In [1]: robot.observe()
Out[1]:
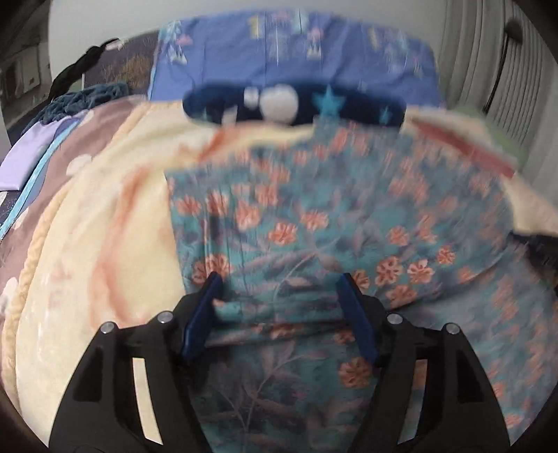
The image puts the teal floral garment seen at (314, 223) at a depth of 14.7 cm.
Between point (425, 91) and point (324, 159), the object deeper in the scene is point (425, 91).
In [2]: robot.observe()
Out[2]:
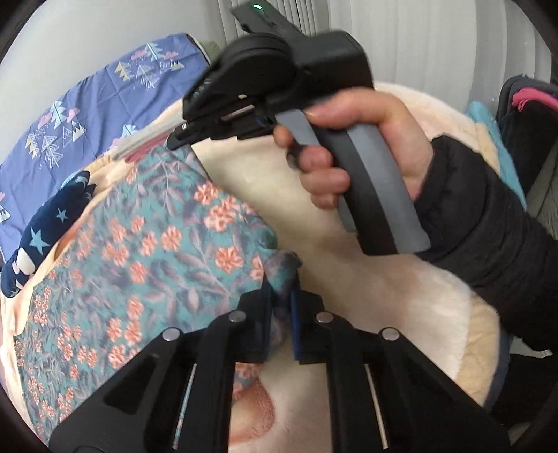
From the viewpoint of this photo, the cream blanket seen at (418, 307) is 12.2 cm away.
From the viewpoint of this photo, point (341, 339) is 6.4 cm away.
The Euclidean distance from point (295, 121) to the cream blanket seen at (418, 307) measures 15.0 cm.
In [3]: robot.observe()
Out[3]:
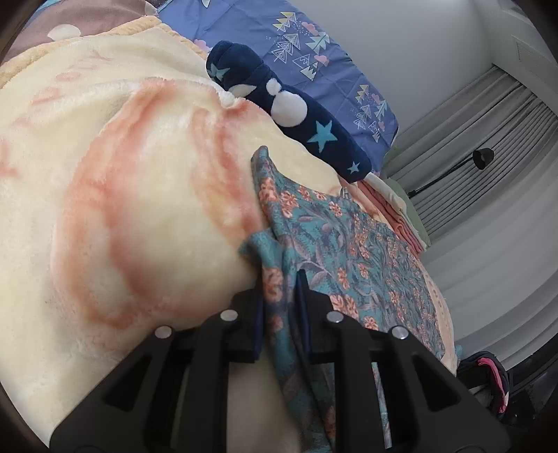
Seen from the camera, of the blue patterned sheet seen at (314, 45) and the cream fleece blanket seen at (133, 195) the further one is the blue patterned sheet.
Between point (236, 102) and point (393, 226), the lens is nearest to point (236, 102).
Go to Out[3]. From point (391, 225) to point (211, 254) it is 46.9 cm.
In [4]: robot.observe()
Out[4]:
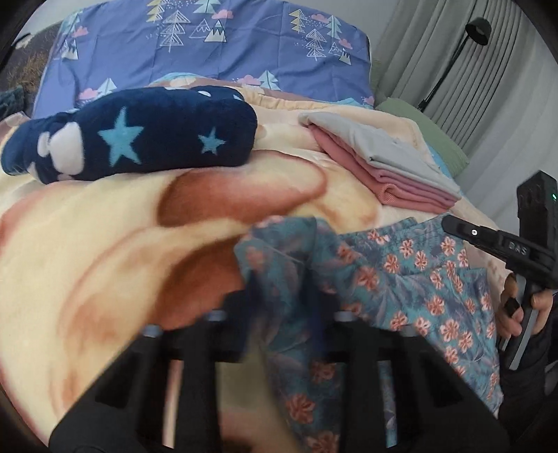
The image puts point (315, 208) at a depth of 19.3 cm.
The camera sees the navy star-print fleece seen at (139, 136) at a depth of 15.4 cm.
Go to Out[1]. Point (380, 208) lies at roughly 16.3 cm from the camera.
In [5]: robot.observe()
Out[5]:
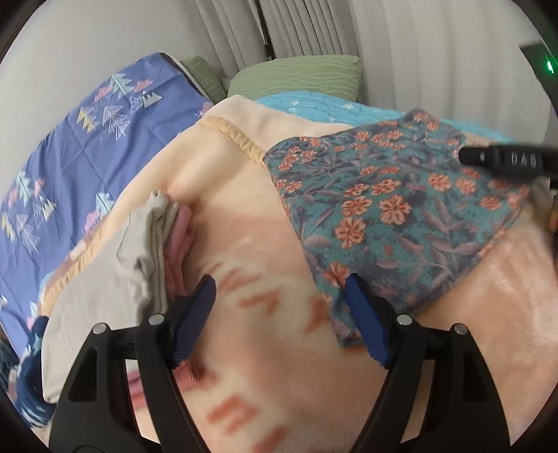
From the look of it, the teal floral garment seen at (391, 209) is 11.5 cm from the camera.
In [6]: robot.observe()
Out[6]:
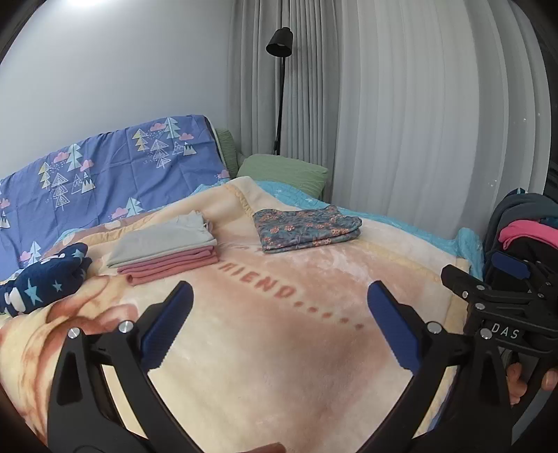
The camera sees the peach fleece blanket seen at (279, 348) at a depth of 22.0 cm.
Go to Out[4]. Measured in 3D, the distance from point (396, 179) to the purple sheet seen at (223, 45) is 75.8 cm.
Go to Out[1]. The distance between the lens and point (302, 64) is 71.6 cm.
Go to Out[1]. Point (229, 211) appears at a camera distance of 14.8 cm.
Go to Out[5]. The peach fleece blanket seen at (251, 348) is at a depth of 10.7 cm.
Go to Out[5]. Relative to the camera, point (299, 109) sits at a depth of 43.8 cm.
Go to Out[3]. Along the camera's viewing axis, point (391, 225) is 45.6 cm out.
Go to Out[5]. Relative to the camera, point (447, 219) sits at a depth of 9.4 cm.
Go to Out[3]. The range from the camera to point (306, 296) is 9.2 cm.
